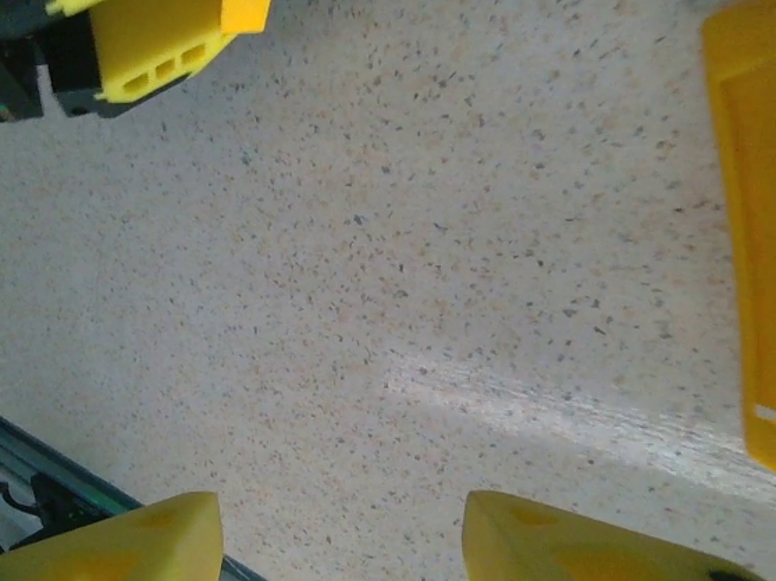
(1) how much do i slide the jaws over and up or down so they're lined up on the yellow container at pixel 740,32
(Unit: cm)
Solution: Slide 11.0 cm to the right and 7.6 cm up.
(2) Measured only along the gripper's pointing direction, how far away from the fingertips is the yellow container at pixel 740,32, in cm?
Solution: About 9.9 cm, forward only.
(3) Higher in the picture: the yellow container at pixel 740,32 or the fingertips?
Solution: The yellow container at pixel 740,32 is higher in the picture.
